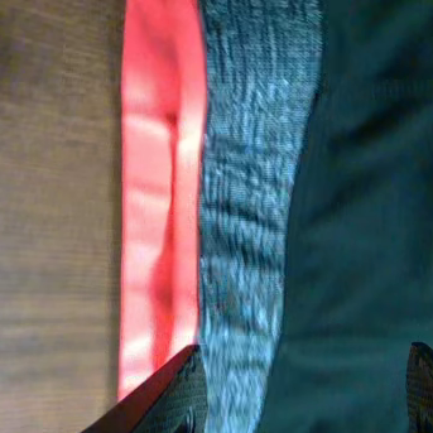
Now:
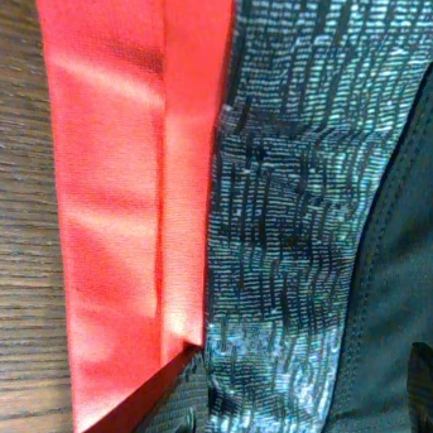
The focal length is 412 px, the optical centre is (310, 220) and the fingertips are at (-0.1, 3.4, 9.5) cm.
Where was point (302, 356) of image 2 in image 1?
[257, 288]
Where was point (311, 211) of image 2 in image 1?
[254, 195]
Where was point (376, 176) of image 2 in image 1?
[290, 174]
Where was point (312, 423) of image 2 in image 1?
[267, 339]
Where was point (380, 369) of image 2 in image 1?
[311, 304]
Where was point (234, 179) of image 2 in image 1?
[211, 176]
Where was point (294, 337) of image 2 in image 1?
[251, 274]
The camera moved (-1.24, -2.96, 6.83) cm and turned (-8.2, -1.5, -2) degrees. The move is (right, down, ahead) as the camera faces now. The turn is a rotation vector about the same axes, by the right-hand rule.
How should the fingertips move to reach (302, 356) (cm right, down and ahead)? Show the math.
In image 1: (257, 288)
Lens distortion: small
With the camera's turn undone = (257, 288) rotated by (8.2, 1.5, 2) degrees = (267, 227)
Parallax in y = 227 - 356 = -129 px
Pixels from centre = 227 - 220 = 7 px
Depth = (focal length * move down - pixels from centre * move ahead) / parallax = (412 * (-2.96) - 7 * 6.83) / (-129) = (-1219.52 - 47.81) / (-129) = -1267.33 / (-129) = 9.8 cm
Right of the camera = (x - centre x) * depth / focal length = (302 - 310) * 9.8 / 412 = -0.2 cm
Down from the camera = (y - centre y) * depth / focal length = (356 - 220) * 9.8 / 412 = 3.2 cm
Offset = (right, down, depth) - fingertips = (-0.2, 3.2, 9.8) - (-0.1, 3.4, 9.5) = (-0.1, -0.2, 0.3) cm
Is that point where the fingertips would close? yes
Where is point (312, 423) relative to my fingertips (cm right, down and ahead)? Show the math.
In image 1: (267, 339)
Lens distortion: small
With the camera's turn undone = (267, 339) rotated by (8.2, 1.5, 2) degrees = (276, 276)
Parallax in y = 276 - 423 = -147 px
Pixels from centre = 276 - 220 = 56 px
Depth = (focal length * move down - pixels from centre * move ahead) / parallax = (412 * (-2.96) - 56 * 6.83) / (-147) = (-1219.52 - 382.48) / (-147) = -1602 / (-147) = 10.9 cm
Right of the camera = (x - centre x) * depth / focal length = (312 - 310) * 10.9 / 412 = 0.1 cm
Down from the camera = (y - centre y) * depth / focal length = (423 - 220) * 10.9 / 412 = 5.4 cm
Offset = (right, down, depth) - fingertips = (0.1, 5.4, 10.9) - (-0.1, 3.4, 9.5) = (0.2, 2.0, 1.4) cm
Is that point where the fingertips would close? no
